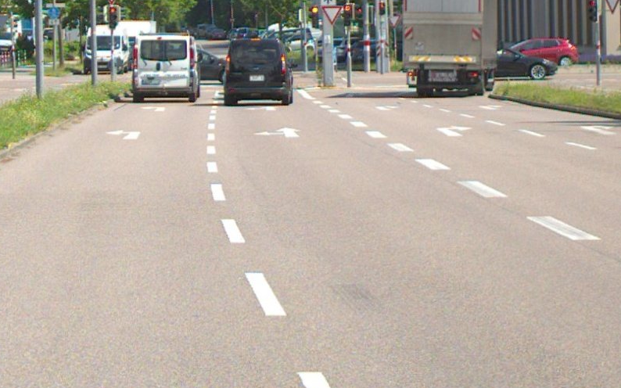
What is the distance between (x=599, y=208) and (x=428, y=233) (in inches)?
157

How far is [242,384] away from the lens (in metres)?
12.8

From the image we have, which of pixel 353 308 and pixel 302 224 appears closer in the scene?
pixel 353 308

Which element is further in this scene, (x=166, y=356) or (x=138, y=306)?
(x=138, y=306)

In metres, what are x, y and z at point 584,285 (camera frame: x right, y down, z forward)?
(1.88, 0.62, 18.57)

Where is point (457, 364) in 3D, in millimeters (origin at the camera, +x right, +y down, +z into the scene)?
(755, 869, 13847)

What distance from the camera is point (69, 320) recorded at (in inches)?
625

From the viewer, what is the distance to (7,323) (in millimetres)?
15787

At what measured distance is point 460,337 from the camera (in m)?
15.2

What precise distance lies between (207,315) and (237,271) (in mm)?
3145

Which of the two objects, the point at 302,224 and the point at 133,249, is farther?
the point at 302,224

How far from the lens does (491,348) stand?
14.6 meters

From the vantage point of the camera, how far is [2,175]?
108ft

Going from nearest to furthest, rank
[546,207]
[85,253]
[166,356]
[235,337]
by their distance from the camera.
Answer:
[166,356] → [235,337] → [85,253] → [546,207]

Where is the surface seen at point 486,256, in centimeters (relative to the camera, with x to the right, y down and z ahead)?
(137, 48, 2093)

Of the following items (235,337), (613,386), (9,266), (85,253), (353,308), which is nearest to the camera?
(613,386)

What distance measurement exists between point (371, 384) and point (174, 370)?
1.09m

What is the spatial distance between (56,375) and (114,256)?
755 centimetres

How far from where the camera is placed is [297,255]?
21255mm

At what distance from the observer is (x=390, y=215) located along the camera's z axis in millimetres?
25988

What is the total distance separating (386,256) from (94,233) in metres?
3.45

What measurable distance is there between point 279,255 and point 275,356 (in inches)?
276

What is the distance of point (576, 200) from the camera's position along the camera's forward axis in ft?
94.1
